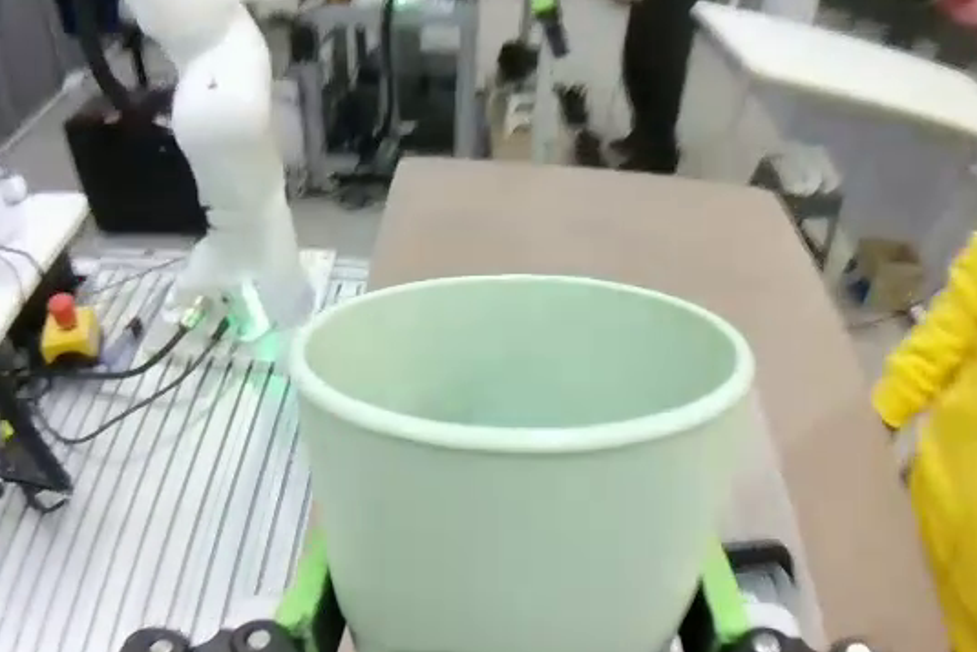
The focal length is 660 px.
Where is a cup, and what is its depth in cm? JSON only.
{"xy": [519, 492], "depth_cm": 7.4}
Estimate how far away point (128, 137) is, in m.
1.947
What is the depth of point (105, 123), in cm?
190.9
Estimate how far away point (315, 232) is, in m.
2.296
